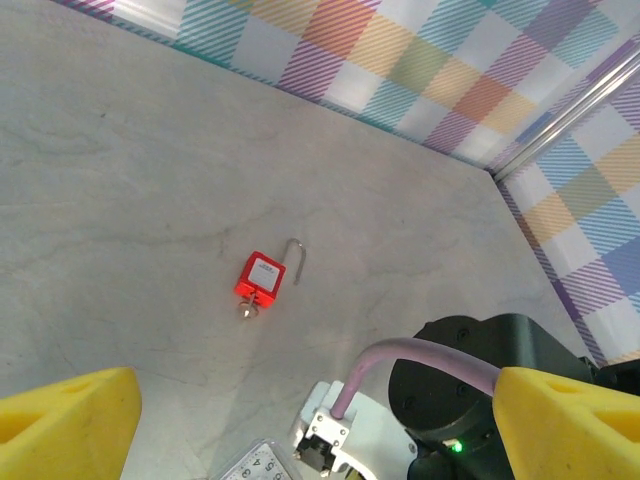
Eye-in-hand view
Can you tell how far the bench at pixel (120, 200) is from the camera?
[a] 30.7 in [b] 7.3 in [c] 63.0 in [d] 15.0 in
[d]
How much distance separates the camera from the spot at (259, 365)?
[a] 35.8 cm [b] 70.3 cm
[a]
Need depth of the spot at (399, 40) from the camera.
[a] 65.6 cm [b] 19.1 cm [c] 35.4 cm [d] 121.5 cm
[a]
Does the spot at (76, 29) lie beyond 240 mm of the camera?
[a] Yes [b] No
[a]
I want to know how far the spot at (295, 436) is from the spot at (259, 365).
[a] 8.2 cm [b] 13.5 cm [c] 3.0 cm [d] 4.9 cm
[b]
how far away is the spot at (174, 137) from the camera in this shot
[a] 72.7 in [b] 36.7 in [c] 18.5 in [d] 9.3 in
[c]
